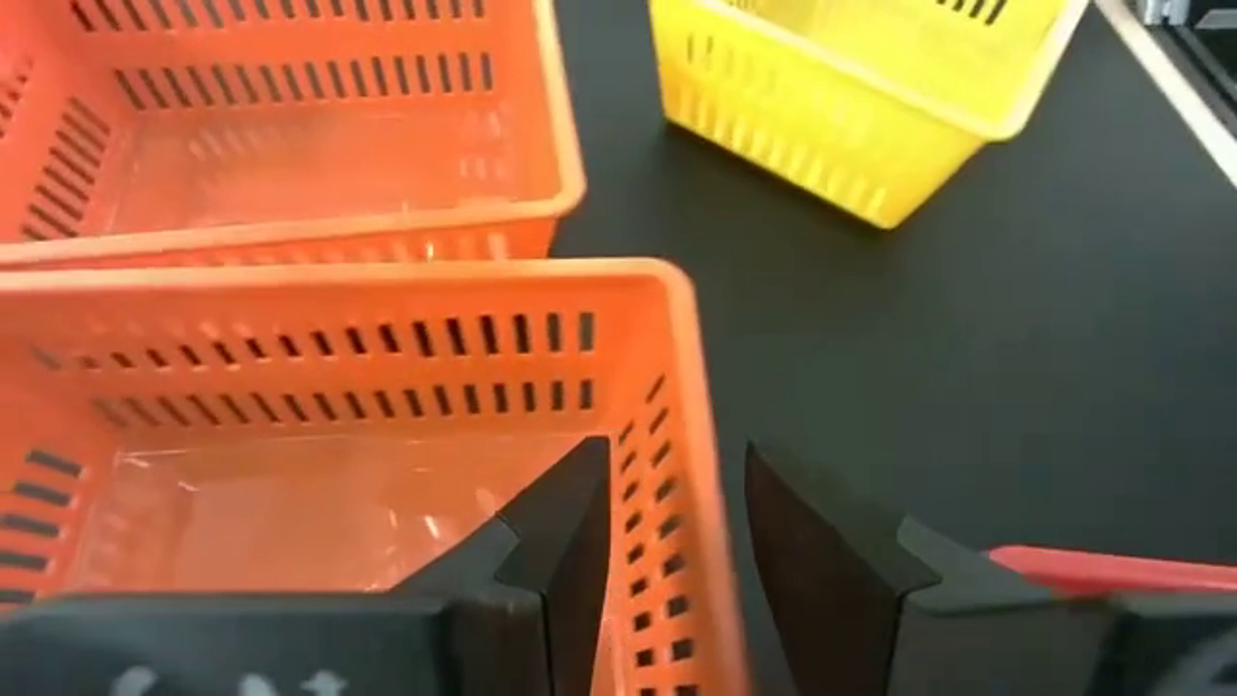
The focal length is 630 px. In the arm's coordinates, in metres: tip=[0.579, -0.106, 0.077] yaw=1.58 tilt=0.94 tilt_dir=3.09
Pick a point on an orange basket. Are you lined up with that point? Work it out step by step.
Orange basket: at (331, 435)
Going straight down, the gripper lands at: (681, 463)
Gap right in the image ≈ -0.082 m
Gap up in the image ≈ 0.027 m
Image right, in the arm's axes = (cos(yaw), sin(yaw)) = (cos(1.58), sin(1.58)) = (-0.009, 1.000)
Image up, in the arm's axes = (-sin(yaw), cos(yaw)) = (-1.000, -0.009)
Move = gap right × image right + gap up × image up = -0.082 × (-0.009, 1.000) + 0.027 × (-1.000, -0.009) = (-0.026, -0.082) m
Target = tip + move = (0.579, -0.106) + (-0.026, -0.082) = (0.553, -0.188) m
Length of the move = √((-0.026)² + (-0.082)²) = 0.086 m
Lined up (within 0.02 m)? 0.086 ≥ 0.02, so no
